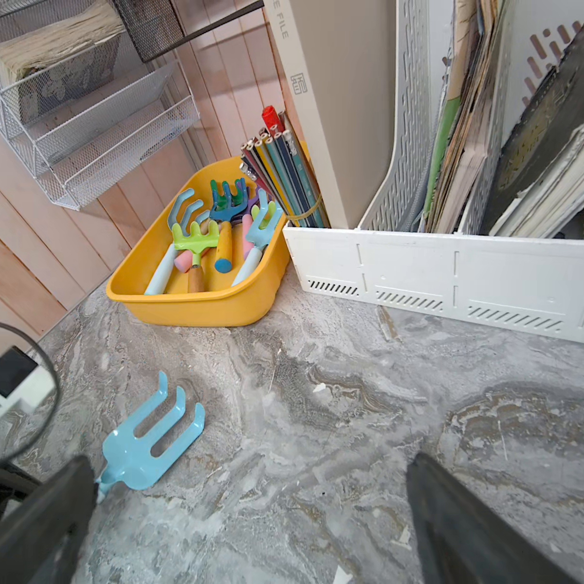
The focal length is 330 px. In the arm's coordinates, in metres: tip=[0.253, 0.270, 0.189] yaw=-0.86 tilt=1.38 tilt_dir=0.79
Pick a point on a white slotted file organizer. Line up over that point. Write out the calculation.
White slotted file organizer: pixel (512, 283)
Where the gripper would land: below the picture
Gap right in the picture ≈ 0.165 m
Gap up in the picture ≈ 0.161 m
Picture right, in the arm's axes = (cos(yaw), sin(yaw)) = (cos(-0.86), sin(-0.86)) = (0.652, -0.758)
Picture up, in the arm's axes = (-sin(yaw), cos(yaw)) = (0.758, 0.652)
Move = gap right · picture right + gap up · picture up = 0.165 · (0.652, -0.758) + 0.161 · (0.758, 0.652) = (0.230, -0.020) m
New position = tip + move = (0.253, 0.270) + (0.230, -0.020) = (0.483, 0.250) m
Distance to move = √(0.230² + (-0.020)²) = 0.231 m
Already lined up (within 0.02 m)? 0.231 ≥ 0.02, so no
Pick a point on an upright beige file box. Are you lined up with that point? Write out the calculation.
Upright beige file box: pixel (331, 127)
Where the gripper would land: below the picture
Gap right in the picture ≈ 0.068 m
Gap up in the picture ≈ 0.249 m
Picture right, in the arm's axes = (cos(yaw), sin(yaw)) = (cos(-0.86), sin(-0.86)) = (0.652, -0.758)
Picture up, in the arm's axes = (-sin(yaw), cos(yaw)) = (0.758, 0.652)
Move = gap right · picture right + gap up · picture up = 0.068 · (0.652, -0.758) + 0.249 · (0.758, 0.652) = (0.233, 0.111) m
New position = tip + move = (0.253, 0.270) + (0.233, 0.111) = (0.486, 0.381) m
Distance to move = √(0.233² + 0.111²) = 0.258 m
Lined up (within 0.02 m)? 0.258 ≥ 0.02, so no
